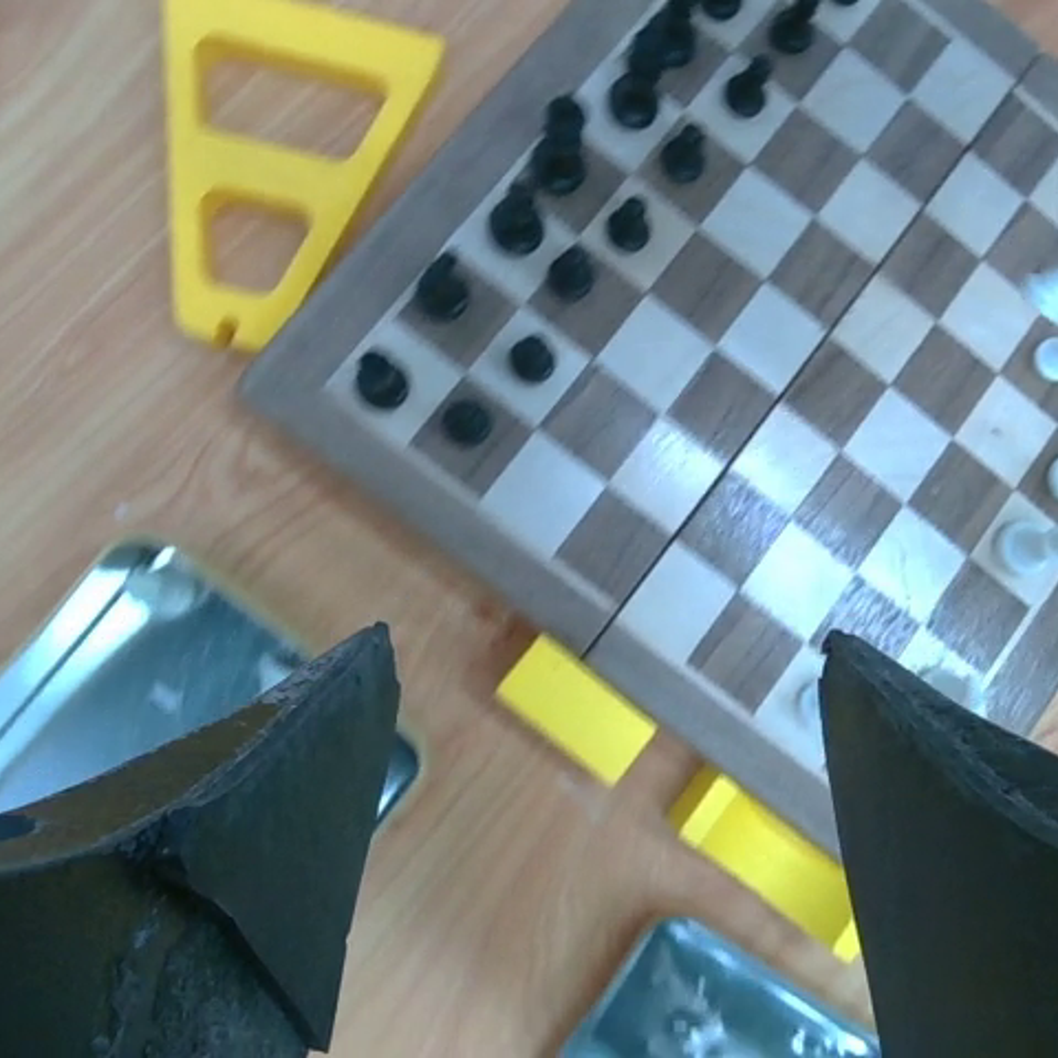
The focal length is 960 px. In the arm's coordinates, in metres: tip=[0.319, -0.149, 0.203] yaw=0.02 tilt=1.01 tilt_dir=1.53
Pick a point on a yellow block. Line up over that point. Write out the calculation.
Yellow block: pixel (556, 695)
Spot straight below the gripper: (554, 651)
Offset right in the picture ~ 0.001 m
Offset up in the picture ~ -0.014 m
Picture right, in the arm's axes = (cos(yaw), sin(yaw)) = (cos(0.02), sin(0.02)) = (1.000, 0.020)
Picture up, in the arm's axes = (-sin(yaw), cos(yaw)) = (-0.020, 1.000)
Move = offset right * picture right + offset up * picture up = 0.001 * (1.000, 0.020) + (-0.014) * (-0.020, 1.000) = (0.001, -0.014) m
Goal = tip + move = (0.319, -0.149) + (0.001, -0.014) = (0.320, -0.163) m
Distance to move = sqrt(0.001**2 + (-0.014)**2) = 0.014 m
Lined up before moving (within 0.02 m)? 0.014 < 0.02, so yes
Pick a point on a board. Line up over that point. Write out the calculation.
Board: pixel (765, 463)
Spot straight below the gripper: (554, 651)
Offset right in the picture ~ 0.071 m
Offset up in the picture ~ 0.066 m
Picture right, in the arm's axes = (cos(yaw), sin(yaw)) = (cos(0.02), sin(0.02)) = (1.000, 0.020)
Picture up, in the arm's axes = (-sin(yaw), cos(yaw)) = (-0.020, 1.000)
Move = offset right * picture right + offset up * picture up = 0.071 * (1.000, 0.020) + 0.066 * (-0.020, 1.000) = (0.070, 0.067) m
Goal = tip + move = (0.319, -0.149) + (0.070, 0.067) = (0.389, -0.082) m
Distance to move = sqrt(0.070**2 + 0.067**2) = 0.097 m
Lined up before moving (within 0.02 m)? 0.097 >= 0.02, so no
